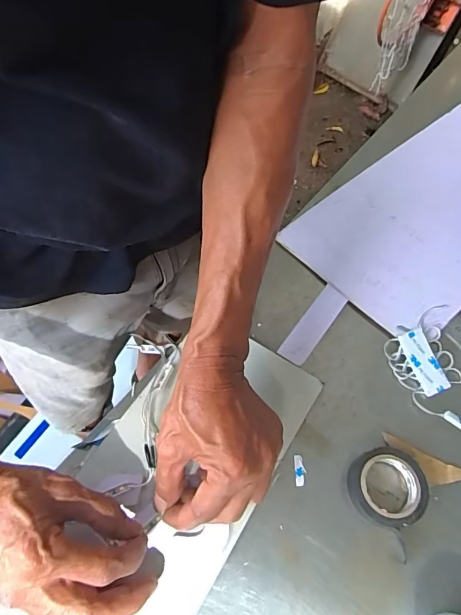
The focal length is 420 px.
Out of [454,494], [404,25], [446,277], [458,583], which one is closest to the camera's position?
[458,583]

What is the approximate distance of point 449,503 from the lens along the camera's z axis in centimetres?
35.4

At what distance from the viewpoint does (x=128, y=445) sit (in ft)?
1.184

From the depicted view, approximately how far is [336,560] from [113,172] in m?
0.342

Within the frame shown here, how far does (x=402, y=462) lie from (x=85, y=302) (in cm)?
35.5

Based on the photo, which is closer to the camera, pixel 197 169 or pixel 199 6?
pixel 199 6

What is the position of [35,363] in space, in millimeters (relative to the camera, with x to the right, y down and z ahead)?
(-245, 71, 525)

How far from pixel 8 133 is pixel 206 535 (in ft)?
1.046

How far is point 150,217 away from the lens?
0.348 metres

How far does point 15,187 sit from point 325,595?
372 mm

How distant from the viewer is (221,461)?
0.284 m

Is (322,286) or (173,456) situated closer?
(173,456)

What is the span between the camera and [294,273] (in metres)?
0.476

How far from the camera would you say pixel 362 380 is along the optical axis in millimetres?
409

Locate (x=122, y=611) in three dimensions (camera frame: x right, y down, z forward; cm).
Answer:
(-7.1, 20.0, 27.5)

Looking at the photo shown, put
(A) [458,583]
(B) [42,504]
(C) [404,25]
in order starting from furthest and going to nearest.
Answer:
(C) [404,25], (A) [458,583], (B) [42,504]

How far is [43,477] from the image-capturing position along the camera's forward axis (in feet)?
0.964

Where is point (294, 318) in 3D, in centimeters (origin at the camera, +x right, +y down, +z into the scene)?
(6.7, 1.2, 44.3)

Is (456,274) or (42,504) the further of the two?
(456,274)

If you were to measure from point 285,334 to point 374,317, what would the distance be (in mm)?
96

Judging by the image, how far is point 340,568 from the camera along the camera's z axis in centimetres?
32.9

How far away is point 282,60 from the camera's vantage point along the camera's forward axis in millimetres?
290

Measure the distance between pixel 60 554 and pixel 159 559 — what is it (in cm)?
9.2
